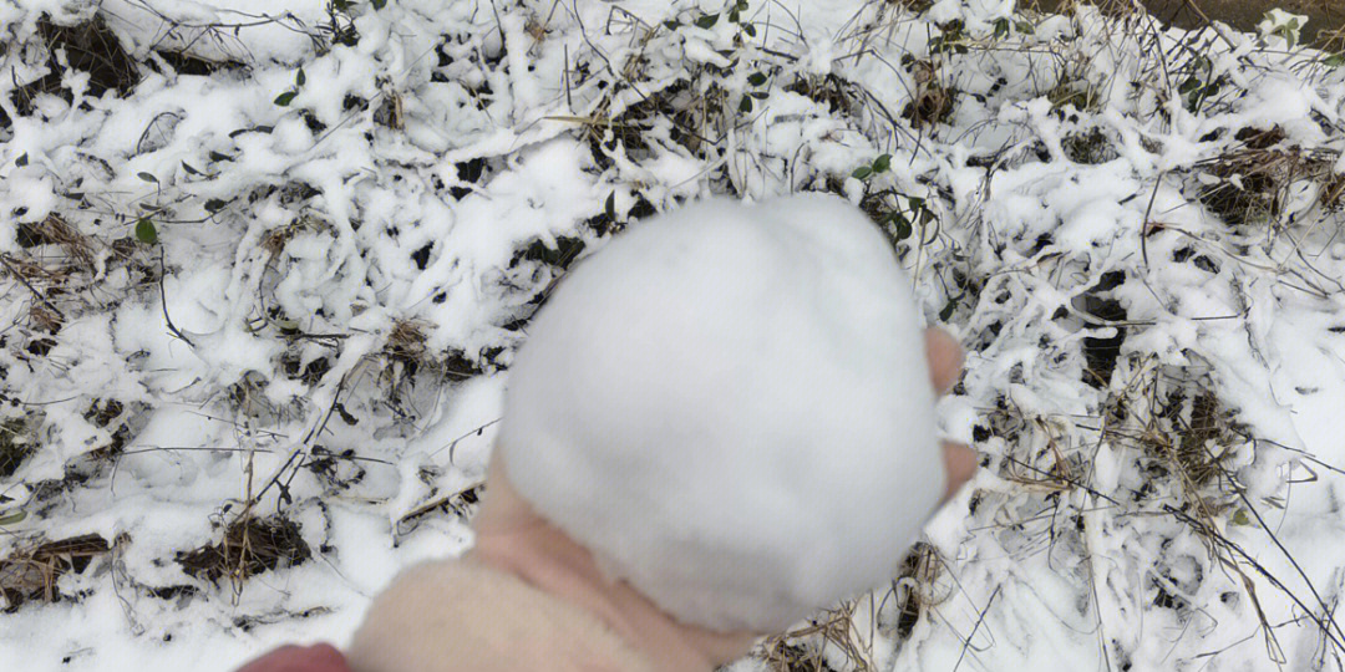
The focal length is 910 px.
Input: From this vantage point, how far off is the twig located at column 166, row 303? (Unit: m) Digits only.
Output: 0.692
